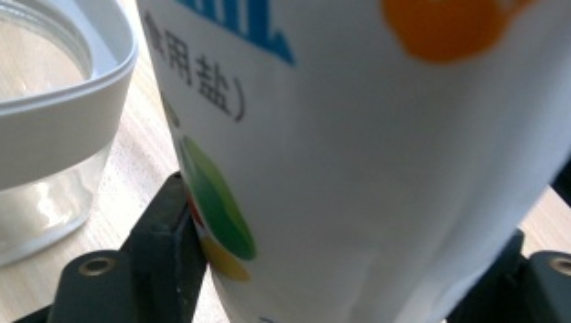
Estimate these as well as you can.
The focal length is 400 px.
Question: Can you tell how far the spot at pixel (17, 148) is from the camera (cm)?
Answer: 9.7 cm

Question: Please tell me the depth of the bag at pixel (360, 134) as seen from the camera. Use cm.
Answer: 4.4 cm

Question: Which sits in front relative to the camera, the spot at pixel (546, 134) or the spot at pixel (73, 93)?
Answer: the spot at pixel (546, 134)

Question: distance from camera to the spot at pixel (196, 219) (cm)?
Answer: 7.6 cm

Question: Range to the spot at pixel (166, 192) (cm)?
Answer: 8.6 cm

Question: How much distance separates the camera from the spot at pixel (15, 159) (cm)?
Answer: 10.0 cm

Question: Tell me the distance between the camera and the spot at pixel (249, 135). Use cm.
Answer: 5.1 cm

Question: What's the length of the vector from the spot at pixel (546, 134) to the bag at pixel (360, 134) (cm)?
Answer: 2.0 cm

